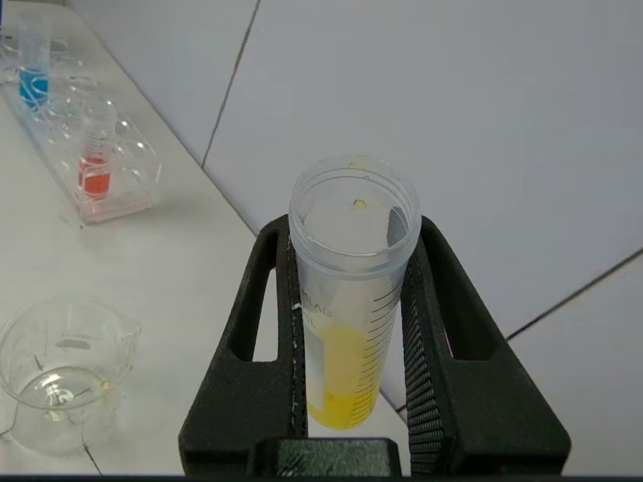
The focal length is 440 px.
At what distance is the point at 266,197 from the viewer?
529 mm

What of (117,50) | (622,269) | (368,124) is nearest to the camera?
(622,269)

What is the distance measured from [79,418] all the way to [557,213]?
36.3 centimetres

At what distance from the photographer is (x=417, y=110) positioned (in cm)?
36.9

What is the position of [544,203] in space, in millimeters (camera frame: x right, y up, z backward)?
(165, 28, -326)

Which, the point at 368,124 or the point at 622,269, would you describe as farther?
the point at 368,124

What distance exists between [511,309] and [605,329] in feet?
0.22

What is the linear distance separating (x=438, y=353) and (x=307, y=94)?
39.5 centimetres

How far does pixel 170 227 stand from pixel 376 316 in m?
0.43

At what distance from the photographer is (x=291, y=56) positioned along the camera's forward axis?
1.436ft

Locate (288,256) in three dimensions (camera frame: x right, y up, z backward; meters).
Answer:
(-0.009, -0.004, -0.115)

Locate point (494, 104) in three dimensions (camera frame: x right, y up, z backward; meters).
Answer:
(0.129, 0.102, -0.328)

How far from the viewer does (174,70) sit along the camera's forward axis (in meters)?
0.57

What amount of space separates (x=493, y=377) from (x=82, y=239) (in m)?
0.46

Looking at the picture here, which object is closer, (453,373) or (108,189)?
(453,373)

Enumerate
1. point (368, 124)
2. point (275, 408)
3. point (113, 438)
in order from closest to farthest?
point (275, 408) → point (113, 438) → point (368, 124)

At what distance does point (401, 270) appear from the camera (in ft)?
0.37

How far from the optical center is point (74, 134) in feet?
1.62

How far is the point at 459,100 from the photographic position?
0.34 meters

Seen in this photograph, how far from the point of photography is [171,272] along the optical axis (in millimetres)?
464

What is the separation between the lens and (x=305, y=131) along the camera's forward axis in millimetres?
457

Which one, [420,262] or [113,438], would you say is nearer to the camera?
[420,262]

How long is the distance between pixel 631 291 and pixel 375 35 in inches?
10.97
